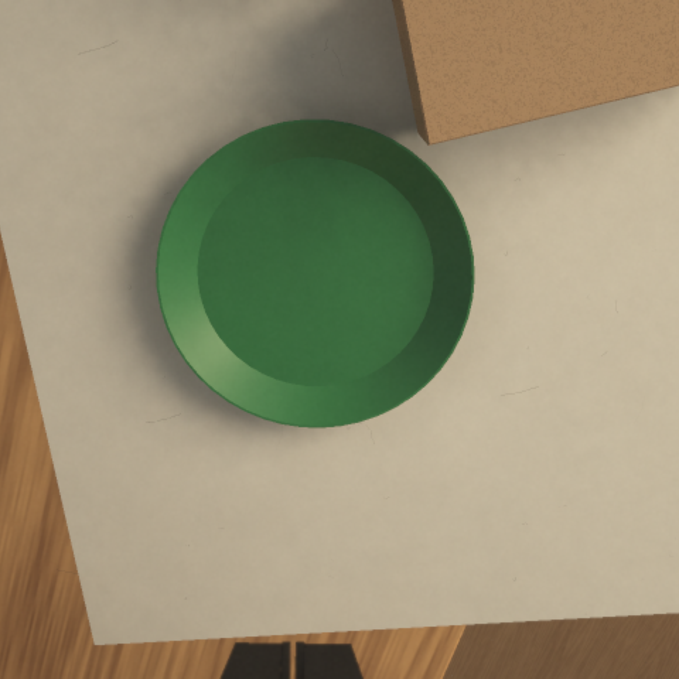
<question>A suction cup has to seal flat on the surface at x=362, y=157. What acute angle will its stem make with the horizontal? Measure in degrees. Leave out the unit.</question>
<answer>57</answer>
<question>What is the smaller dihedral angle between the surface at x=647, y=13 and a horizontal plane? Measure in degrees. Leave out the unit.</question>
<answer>0</answer>
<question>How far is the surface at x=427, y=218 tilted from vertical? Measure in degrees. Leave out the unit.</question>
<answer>57</answer>
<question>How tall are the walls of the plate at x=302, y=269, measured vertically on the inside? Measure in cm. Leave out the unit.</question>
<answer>1.3</answer>
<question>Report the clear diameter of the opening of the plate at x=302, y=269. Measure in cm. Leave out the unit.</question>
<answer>17.0</answer>
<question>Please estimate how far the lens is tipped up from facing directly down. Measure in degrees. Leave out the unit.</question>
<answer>19</answer>
